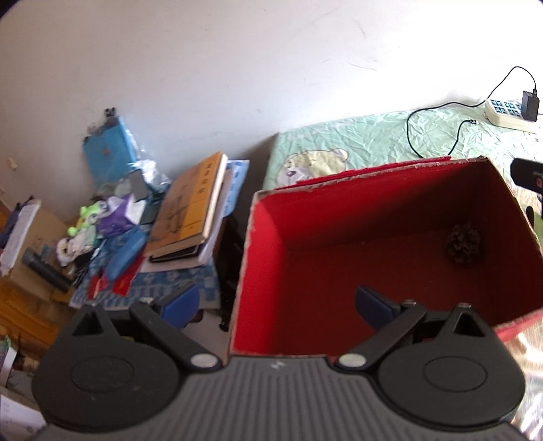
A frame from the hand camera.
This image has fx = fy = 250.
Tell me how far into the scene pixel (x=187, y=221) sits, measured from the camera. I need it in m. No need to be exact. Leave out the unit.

0.48

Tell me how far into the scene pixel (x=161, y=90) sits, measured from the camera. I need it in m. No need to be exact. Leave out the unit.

0.56

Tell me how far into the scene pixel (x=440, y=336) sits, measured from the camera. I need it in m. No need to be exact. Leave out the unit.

0.06

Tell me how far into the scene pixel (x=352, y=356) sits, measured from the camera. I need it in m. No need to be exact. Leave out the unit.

0.06

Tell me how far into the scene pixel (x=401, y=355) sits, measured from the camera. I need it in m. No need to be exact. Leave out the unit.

0.06

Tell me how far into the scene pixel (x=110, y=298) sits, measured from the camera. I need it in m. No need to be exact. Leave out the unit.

0.49

